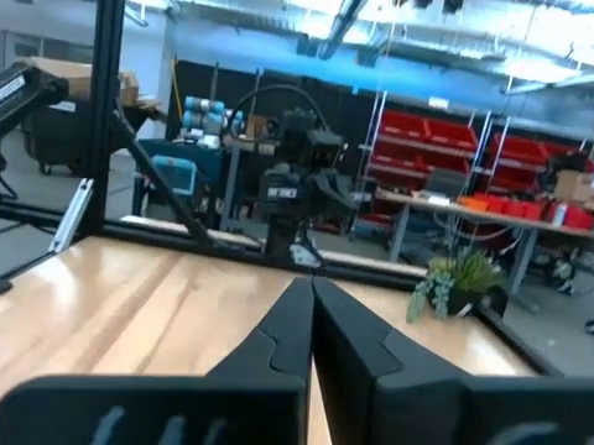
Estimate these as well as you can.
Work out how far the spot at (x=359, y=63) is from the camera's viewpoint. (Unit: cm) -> 463.2
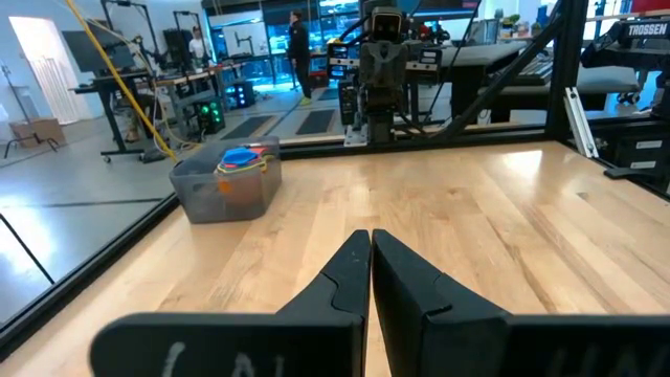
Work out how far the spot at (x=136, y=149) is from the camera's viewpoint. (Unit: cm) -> 402.8
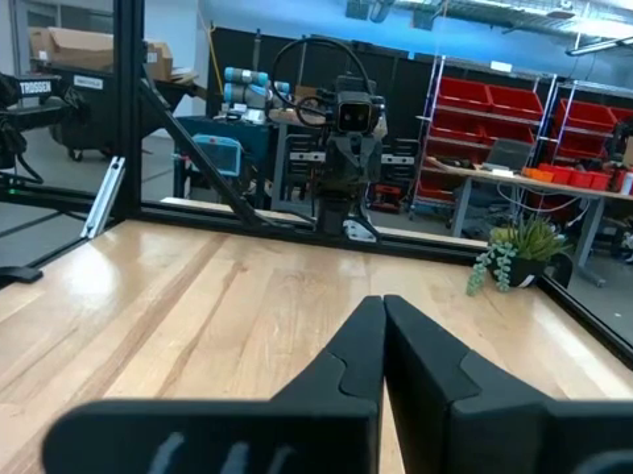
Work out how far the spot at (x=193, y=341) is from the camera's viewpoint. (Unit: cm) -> 42.3
